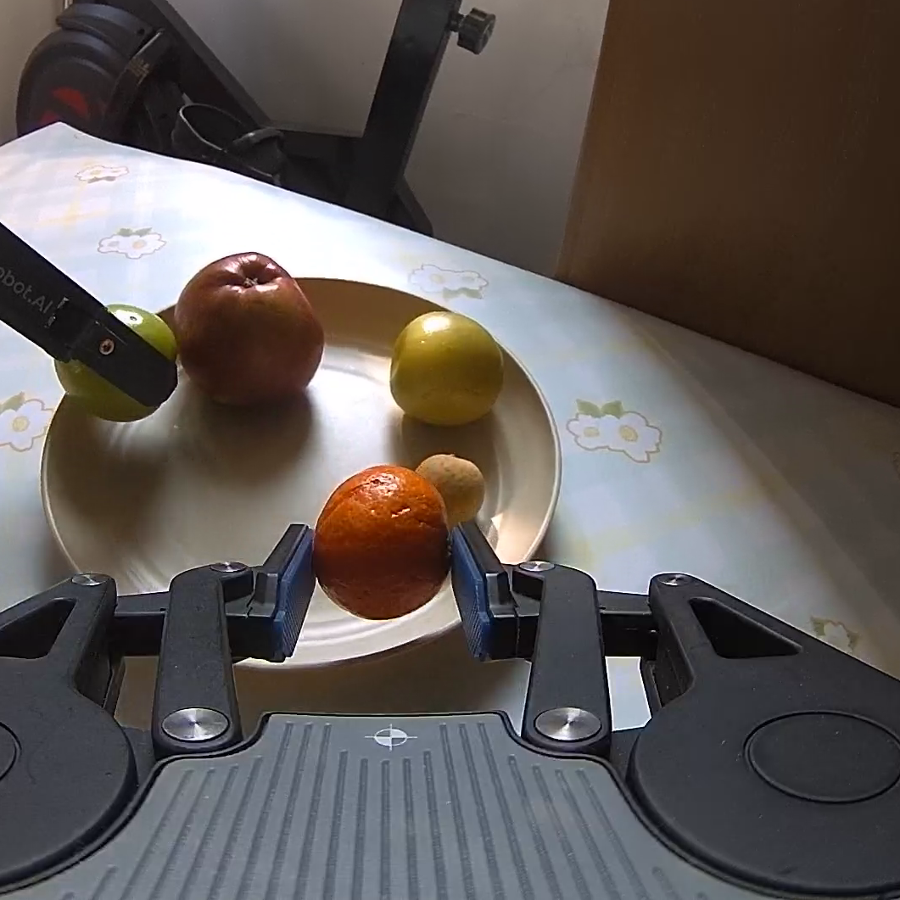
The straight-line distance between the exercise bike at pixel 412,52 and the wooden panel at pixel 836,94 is 513 mm.
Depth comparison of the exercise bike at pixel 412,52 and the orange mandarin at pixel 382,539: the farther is the exercise bike.
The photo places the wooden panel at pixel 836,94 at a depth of 247 mm.
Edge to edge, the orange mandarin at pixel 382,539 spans 28 mm.
